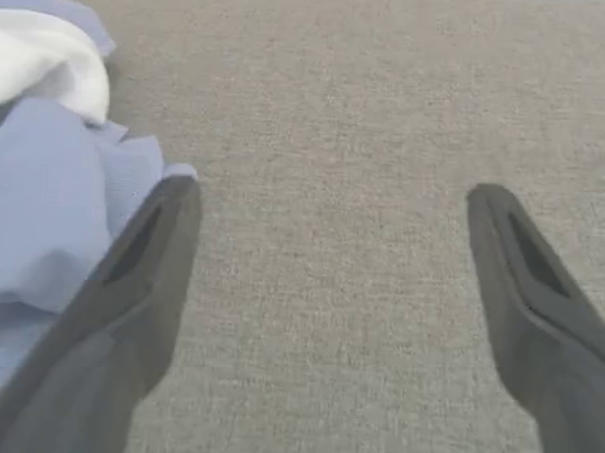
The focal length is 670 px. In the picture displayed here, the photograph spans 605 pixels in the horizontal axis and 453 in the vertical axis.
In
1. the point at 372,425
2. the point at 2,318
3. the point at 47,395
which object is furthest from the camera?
the point at 2,318

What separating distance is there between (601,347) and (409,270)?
0.14m

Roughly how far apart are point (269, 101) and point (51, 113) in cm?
10.5

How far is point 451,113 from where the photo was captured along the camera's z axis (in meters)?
0.27

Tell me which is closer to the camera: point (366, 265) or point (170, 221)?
point (170, 221)

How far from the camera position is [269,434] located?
0.604ft

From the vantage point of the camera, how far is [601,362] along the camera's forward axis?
76mm

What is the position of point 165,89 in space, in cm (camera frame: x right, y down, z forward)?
(-6.0, -6.2, 29.8)

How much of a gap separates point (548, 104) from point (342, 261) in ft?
0.40

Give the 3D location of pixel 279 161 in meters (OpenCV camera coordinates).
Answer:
(-0.008, -0.025, 0.257)

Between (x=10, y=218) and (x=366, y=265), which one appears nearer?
(x=10, y=218)

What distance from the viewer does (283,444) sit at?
0.18 m

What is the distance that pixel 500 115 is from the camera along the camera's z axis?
0.887 ft

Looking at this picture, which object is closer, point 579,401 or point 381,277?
point 579,401

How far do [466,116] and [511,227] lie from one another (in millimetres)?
185

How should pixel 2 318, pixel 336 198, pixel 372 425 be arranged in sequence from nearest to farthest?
pixel 372 425 < pixel 2 318 < pixel 336 198

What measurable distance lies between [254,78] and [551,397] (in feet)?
0.79

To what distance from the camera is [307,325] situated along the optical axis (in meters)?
0.20

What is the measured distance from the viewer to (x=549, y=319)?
0.270 ft

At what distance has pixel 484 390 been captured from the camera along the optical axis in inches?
7.38

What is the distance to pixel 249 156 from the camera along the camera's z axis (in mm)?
260

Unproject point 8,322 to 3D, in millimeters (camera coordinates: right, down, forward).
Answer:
(-89, 29, 212)

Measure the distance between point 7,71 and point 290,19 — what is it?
0.597ft
